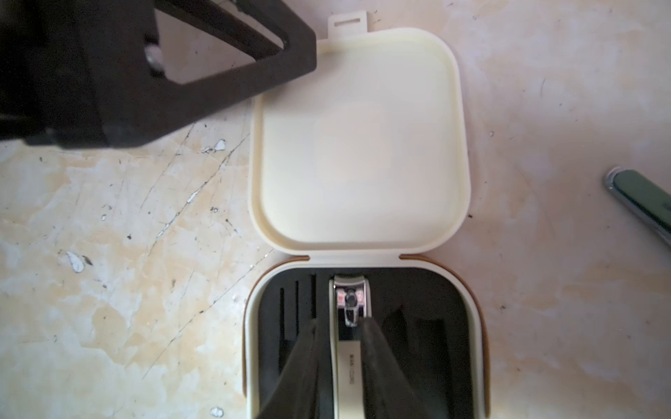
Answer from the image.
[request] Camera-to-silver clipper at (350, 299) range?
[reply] About 11.7 cm.
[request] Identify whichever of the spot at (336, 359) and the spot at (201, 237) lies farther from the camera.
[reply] The spot at (201, 237).
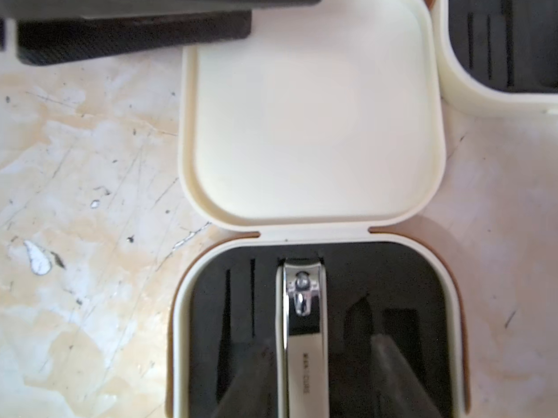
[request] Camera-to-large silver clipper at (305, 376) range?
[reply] About 11.5 cm.
